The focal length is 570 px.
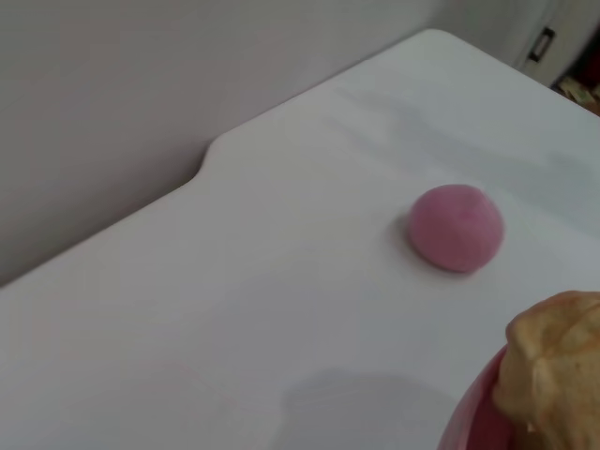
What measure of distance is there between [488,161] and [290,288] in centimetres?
25.5

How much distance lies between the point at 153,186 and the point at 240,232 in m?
0.082

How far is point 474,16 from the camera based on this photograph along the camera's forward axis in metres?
0.823

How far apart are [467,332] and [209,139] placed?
0.238 meters

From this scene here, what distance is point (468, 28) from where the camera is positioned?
2.729ft

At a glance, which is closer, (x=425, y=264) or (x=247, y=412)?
(x=247, y=412)

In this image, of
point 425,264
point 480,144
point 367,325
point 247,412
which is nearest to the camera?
point 247,412

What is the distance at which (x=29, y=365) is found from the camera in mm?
295

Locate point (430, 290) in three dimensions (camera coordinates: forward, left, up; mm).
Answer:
(394, -95, -43)

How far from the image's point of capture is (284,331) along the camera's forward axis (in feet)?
1.129

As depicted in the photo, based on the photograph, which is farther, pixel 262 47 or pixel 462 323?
pixel 262 47

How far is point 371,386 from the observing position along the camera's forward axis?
332 mm

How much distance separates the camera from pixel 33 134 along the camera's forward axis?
0.307 metres

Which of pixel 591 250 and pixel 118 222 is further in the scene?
pixel 591 250

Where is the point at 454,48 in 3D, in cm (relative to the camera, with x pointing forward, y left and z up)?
(66.8, -18.6, 20.8)

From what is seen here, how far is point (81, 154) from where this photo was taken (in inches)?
13.58

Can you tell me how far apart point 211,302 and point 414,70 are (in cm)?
38.1

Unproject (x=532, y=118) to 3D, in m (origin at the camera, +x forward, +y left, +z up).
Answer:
(0.593, -0.246, 0.112)

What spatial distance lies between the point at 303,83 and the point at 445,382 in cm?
29.7

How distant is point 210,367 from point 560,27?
211.4 centimetres

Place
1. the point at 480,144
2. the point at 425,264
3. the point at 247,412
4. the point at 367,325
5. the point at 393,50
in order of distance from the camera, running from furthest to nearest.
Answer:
1. the point at 393,50
2. the point at 480,144
3. the point at 425,264
4. the point at 367,325
5. the point at 247,412

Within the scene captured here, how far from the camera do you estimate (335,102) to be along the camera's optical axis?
1.739ft

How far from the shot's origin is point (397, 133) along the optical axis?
0.518 m
